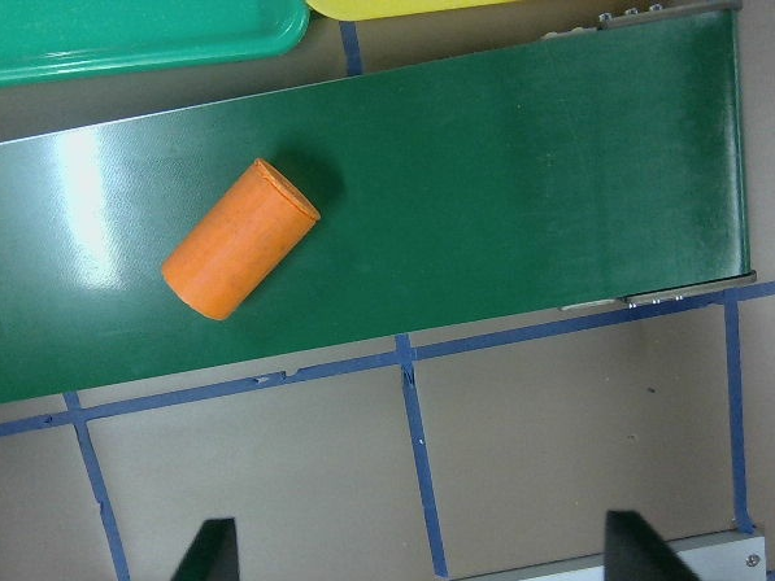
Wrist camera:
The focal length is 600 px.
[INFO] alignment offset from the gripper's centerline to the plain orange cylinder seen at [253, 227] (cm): left: 7.6 and up: 8.4
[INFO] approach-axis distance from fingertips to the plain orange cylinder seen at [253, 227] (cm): 17.2
